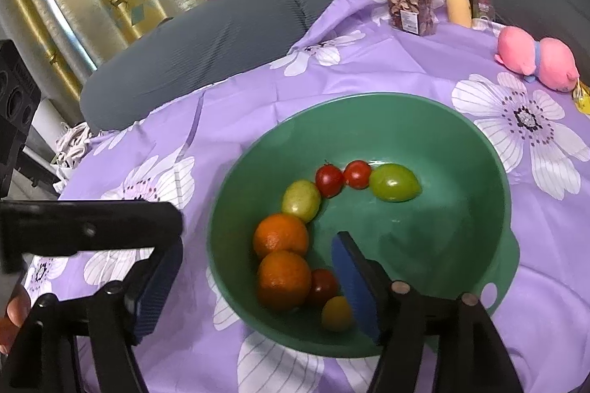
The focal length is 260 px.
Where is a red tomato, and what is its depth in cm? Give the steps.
Position in the image: (357, 172)
Edge pixels: (353, 188), (360, 160)
Span in the image = sqrt((360 - 353)^2 + (188 - 160)^2) = 29 px
True span: about 2.7 cm
Distance from the camera = focal length * true span / span in the image = 260 * 2.7 / 29 = 24.2 cm
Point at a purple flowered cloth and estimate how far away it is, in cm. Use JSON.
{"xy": [217, 378], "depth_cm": 13.5}
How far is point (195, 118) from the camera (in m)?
0.492
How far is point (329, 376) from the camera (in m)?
0.126
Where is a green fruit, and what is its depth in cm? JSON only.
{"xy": [392, 181], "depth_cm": 19.5}
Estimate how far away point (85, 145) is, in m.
0.738
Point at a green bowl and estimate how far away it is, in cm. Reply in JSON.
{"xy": [450, 242], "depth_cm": 15.2}
